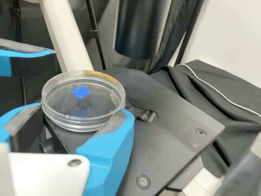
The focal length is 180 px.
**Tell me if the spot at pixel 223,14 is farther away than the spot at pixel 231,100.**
Yes.

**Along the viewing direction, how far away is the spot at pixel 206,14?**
~840 mm.

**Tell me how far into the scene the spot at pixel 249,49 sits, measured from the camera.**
~772 mm.

